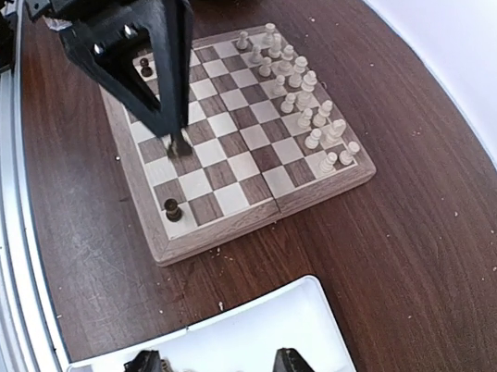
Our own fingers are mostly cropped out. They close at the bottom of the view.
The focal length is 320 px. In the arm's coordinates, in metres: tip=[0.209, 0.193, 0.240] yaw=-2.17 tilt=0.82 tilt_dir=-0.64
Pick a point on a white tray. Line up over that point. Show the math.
White tray: at (238, 341)
Where the gripper would land: (211, 337)
Offset right in the image ≈ 0.028 m
Offset up in the image ≈ -0.004 m
Image right, in the arm's axes = (cos(yaw), sin(yaw)) = (cos(-2.17), sin(-2.17)) = (-0.564, -0.826)
Image up, in the arm's axes = (-sin(yaw), cos(yaw)) = (0.826, -0.564)
Move = offset right · image right + offset up · image up = 0.028 · (-0.564, -0.826) + (-0.004) · (0.826, -0.564) = (-0.019, -0.021) m
New position = tip + move = (0.209, 0.193) + (-0.019, -0.021) = (0.190, 0.172) m
Distance to move = √((-0.019)² + (-0.021)²) = 0.028 m
Lined up before moving (within 0.02 m)? 0.028 ≥ 0.02, so no
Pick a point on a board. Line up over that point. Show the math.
Board: at (252, 174)
Where the gripper would land: (211, 337)
Offset right in the image ≈ 0.048 m
Offset up in the image ≈ 0.174 m
Image right, in the arm's axes = (cos(yaw), sin(yaw)) = (cos(-2.17), sin(-2.17)) = (-0.564, -0.826)
Image up, in the arm's axes = (-sin(yaw), cos(yaw)) = (0.826, -0.564)
Move = offset right · image right + offset up · image up = 0.048 · (-0.564, -0.826) + 0.174 · (0.826, -0.564) = (0.117, -0.138) m
New position = tip + move = (0.209, 0.193) + (0.117, -0.138) = (0.326, 0.055) m
Distance to move = √(0.117² + (-0.138)²) = 0.181 m
Lined up before moving (within 0.02 m)? 0.181 ≥ 0.02, so no
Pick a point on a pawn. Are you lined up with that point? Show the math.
Pawn: at (312, 142)
Where the gripper would land: (211, 337)
Offset right in the image ≈ 0.123 m
Offset up in the image ≈ 0.214 m
Image right, in the arm's axes = (cos(yaw), sin(yaw)) = (cos(-2.17), sin(-2.17)) = (-0.564, -0.826)
Image up, in the arm's axes = (-sin(yaw), cos(yaw)) = (0.826, -0.564)
Move = offset right · image right + offset up · image up = 0.123 · (-0.564, -0.826) + 0.214 · (0.826, -0.564) = (0.107, -0.222) m
New position = tip + move = (0.209, 0.193) + (0.107, -0.222) = (0.316, -0.029) m
Distance to move = √(0.107² + (-0.222)²) = 0.246 m
Lined up (within 0.02 m)? 0.246 ≥ 0.02, so no
